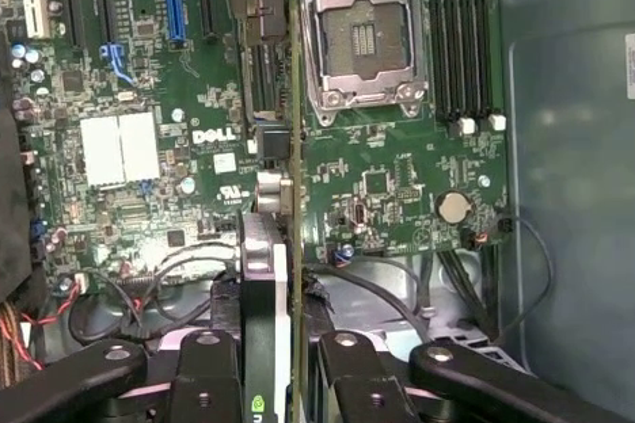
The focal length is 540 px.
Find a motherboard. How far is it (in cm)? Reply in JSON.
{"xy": [154, 107], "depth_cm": 33.3}
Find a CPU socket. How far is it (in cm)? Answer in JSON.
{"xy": [361, 21], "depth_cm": 33.4}
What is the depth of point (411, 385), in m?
0.099
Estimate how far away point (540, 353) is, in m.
0.338
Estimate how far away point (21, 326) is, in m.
0.288
